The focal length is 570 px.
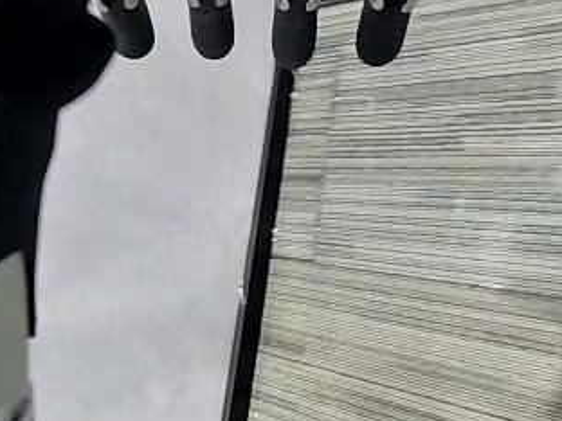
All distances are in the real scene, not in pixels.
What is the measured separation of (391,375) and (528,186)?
26.1cm

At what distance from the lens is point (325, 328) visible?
0.73 meters

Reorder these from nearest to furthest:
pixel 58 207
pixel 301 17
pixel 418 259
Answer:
pixel 301 17
pixel 58 207
pixel 418 259

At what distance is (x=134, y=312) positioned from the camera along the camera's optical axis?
0.61 metres

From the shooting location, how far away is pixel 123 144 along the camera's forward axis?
58.1 cm

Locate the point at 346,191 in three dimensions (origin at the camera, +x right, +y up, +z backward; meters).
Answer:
(0.085, 0.026, -0.750)

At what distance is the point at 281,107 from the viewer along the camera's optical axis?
2.608ft

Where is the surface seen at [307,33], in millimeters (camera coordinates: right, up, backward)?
(8, 56, -176)

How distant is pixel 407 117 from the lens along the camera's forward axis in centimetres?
72.2

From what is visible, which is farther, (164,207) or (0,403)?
(164,207)

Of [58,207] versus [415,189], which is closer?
[58,207]

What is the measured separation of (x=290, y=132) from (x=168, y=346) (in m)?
0.34

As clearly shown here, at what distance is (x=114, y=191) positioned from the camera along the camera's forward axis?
1.889 ft

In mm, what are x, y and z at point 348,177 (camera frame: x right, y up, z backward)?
(88, 45, -753)

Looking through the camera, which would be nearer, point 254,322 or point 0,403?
point 0,403

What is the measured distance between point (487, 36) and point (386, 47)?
583mm

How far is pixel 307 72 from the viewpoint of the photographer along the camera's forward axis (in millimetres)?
821

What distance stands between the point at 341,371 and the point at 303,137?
0.32 metres

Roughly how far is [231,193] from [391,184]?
202 mm

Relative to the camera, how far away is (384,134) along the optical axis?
0.73 m

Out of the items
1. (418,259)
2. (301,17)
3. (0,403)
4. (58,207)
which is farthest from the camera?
(418,259)

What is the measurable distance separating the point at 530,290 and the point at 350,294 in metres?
0.20

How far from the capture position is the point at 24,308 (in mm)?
78
